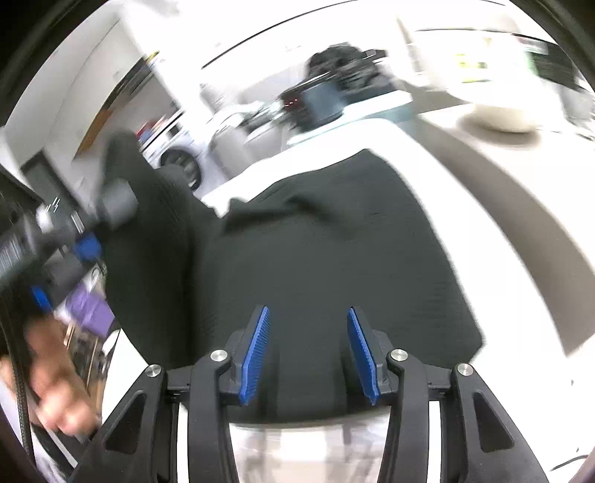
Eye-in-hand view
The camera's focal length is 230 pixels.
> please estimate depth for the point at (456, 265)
16.3 centimeters
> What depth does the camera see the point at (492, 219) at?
17.3 centimeters
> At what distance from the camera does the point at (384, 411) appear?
11.5 centimeters
